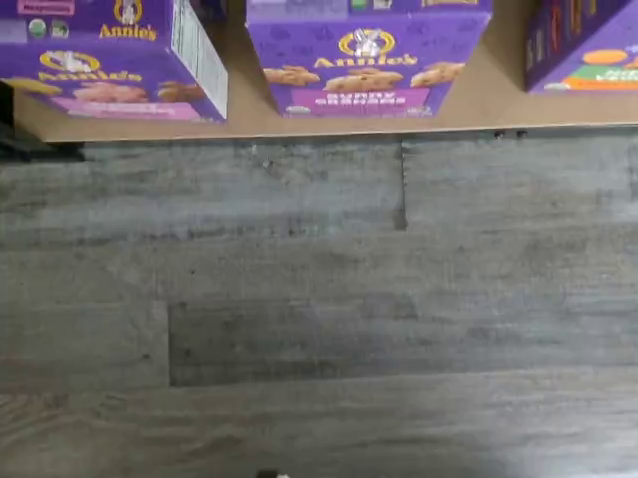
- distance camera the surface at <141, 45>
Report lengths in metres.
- 0.339 metres
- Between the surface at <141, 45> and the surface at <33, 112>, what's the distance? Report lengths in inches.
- 10.0 inches
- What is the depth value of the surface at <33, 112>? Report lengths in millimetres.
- 538 millimetres
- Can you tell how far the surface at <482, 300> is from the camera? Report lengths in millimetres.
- 592 millimetres
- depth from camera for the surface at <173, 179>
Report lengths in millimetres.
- 607 millimetres
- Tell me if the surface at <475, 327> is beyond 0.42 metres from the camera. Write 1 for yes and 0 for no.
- 1
